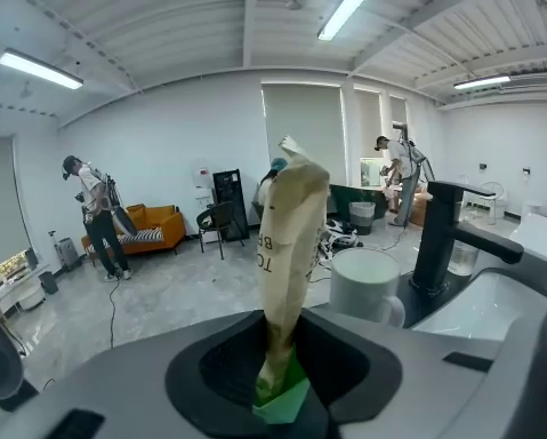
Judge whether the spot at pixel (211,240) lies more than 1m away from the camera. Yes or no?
yes
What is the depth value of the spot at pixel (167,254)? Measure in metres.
About 2.27m.
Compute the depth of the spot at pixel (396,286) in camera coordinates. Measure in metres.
Approximately 0.15m.
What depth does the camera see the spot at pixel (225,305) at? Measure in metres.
Close to 1.27m.
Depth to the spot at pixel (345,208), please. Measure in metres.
Close to 2.69m.
